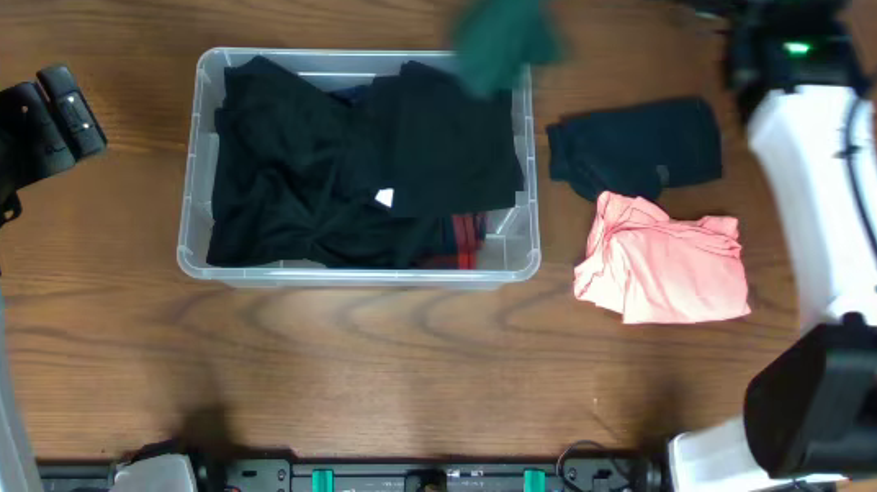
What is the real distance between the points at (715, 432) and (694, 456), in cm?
5.0
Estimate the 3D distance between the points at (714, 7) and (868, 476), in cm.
34.8
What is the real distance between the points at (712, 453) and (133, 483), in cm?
47.8
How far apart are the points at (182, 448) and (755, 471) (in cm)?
48.5
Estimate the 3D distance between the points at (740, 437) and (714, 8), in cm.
32.9
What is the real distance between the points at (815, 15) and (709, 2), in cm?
7.6
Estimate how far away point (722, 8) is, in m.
0.58
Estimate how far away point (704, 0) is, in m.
0.59
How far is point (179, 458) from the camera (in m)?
0.68
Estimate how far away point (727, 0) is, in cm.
58.1
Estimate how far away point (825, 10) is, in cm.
53.7
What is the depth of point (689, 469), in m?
0.64
